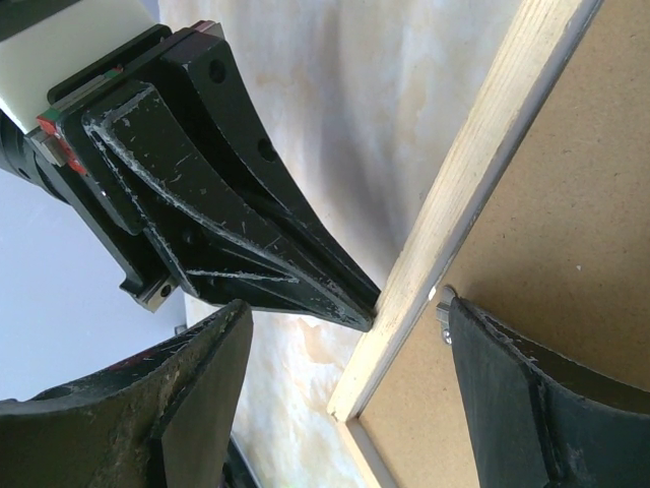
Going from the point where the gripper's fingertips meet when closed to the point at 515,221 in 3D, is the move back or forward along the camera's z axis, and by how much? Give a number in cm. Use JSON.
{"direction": "back", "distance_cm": 2.5}

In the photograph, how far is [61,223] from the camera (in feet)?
1.768

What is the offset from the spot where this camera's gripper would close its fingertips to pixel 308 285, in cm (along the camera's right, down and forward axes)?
(-1.5, -0.5, 2.7)

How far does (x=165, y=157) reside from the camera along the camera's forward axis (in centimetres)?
14.4

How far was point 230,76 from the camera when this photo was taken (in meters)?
0.158

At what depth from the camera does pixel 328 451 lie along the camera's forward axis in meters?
0.296

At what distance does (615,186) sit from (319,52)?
0.162 metres

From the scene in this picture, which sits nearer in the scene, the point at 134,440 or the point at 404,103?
the point at 134,440

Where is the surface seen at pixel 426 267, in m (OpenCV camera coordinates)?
(0.036, 0.008, 0.151)

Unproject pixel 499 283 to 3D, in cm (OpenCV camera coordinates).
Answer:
(5.4, 1.2, 13.2)

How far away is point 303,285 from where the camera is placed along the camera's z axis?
0.581 ft

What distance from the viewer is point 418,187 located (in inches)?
6.84

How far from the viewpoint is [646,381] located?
98mm

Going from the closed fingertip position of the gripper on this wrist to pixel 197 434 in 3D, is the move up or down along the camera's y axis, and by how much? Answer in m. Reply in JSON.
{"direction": "down", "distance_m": 0.021}

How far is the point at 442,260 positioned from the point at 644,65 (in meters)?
0.080

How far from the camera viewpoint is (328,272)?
0.574 ft

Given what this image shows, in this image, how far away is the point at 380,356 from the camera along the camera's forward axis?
186 millimetres

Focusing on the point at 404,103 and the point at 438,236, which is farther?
the point at 404,103

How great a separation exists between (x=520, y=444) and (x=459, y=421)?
7.9 centimetres

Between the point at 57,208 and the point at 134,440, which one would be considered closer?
the point at 134,440

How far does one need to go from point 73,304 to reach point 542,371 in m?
0.624

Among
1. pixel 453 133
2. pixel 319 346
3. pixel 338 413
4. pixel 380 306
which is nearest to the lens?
pixel 453 133

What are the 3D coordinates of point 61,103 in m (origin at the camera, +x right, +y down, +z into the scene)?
(-0.078, -0.042, 0.137)

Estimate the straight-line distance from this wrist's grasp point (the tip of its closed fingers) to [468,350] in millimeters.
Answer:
41

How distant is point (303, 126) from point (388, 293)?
0.118m

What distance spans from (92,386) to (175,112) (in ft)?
0.350

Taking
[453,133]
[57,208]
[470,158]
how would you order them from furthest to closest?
[57,208] → [453,133] → [470,158]
